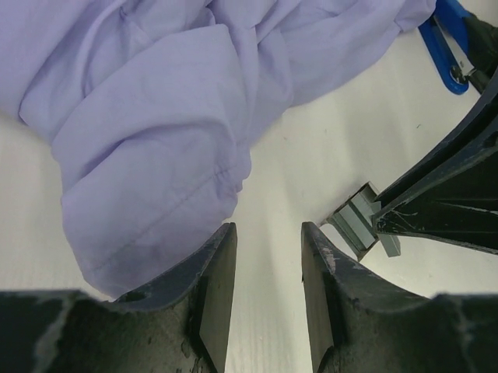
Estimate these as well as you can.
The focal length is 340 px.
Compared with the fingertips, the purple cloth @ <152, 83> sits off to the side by 5.6 centimeters to the left.
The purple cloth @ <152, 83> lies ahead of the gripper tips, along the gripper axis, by 6.2 centimeters.
